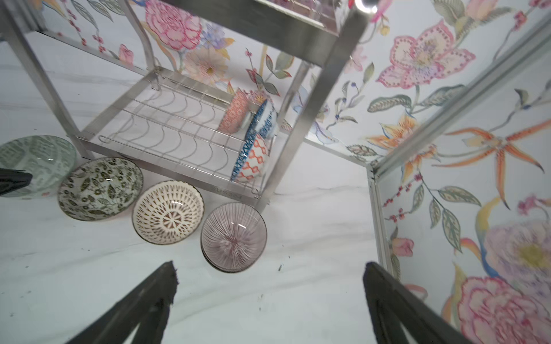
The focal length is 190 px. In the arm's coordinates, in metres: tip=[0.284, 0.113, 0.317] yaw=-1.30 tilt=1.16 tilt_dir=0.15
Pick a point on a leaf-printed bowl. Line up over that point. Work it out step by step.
Leaf-printed bowl: pixel (100, 189)
Going straight down, the gripper lands at: (217, 311)
Gap right in the image: about -0.249 m
Gap up in the image: about 0.176 m
Image right, in the arm's axes = (cos(yaw), sin(yaw)) = (cos(-1.30), sin(-1.30)) = (0.267, -0.964)
Image up, in the arm's axes = (-sin(yaw), cos(yaw)) = (0.964, 0.267)
Move = gap right * image right + gap up * image up = -0.249 * (0.267, -0.964) + 0.176 * (0.964, 0.267) = (0.103, 0.287) m
Goal = tip + move = (0.284, 0.113) + (0.103, 0.287) = (0.387, 0.400) m
Distance to move = sqrt(0.103^2 + 0.287^2) = 0.305 m
Lined up to begin with (within 0.02 m)? 0.305 >= 0.02, so no
